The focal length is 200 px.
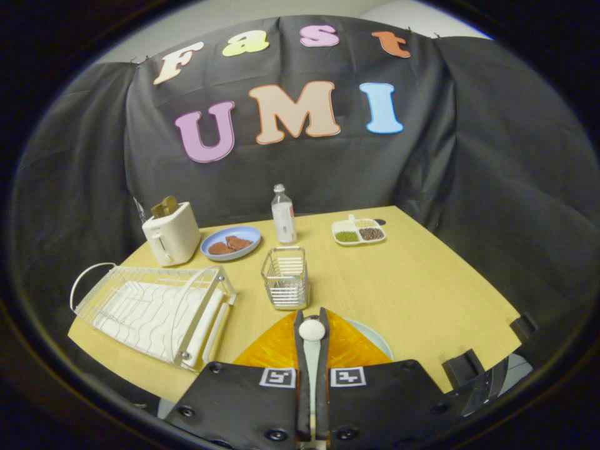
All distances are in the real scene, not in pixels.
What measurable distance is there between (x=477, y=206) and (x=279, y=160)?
3.079 ft

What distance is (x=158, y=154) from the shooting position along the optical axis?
0.80m

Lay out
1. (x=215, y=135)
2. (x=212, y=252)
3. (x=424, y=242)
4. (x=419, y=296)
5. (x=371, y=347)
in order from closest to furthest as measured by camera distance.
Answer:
(x=371, y=347) < (x=419, y=296) < (x=424, y=242) < (x=212, y=252) < (x=215, y=135)

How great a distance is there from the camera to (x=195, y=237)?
0.69 meters

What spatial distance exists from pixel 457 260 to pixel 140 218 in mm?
1474

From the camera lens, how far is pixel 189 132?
2.500 feet

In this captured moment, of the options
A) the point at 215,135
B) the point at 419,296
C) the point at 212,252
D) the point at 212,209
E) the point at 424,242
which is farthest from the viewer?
the point at 212,209

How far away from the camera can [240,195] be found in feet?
2.94

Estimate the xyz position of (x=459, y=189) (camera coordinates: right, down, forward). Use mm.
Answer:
(778, -212, 774)

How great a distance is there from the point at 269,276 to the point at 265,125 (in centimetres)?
70.9

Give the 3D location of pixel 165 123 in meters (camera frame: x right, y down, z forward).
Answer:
(-0.680, -0.585, 0.726)

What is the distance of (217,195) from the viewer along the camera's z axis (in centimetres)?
89.3

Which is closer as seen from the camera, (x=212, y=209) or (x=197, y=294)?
(x=197, y=294)

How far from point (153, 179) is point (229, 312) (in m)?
0.91

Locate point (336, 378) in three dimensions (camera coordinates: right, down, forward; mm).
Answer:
(13, 69, 57)

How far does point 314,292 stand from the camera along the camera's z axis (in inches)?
16.98

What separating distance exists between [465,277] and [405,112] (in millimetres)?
827

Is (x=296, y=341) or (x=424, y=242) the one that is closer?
(x=296, y=341)

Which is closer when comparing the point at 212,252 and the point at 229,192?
the point at 212,252

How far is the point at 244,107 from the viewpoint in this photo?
72.4 centimetres

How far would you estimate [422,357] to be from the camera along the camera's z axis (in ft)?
0.74

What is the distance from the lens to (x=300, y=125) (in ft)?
2.51

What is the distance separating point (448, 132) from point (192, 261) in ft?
4.18
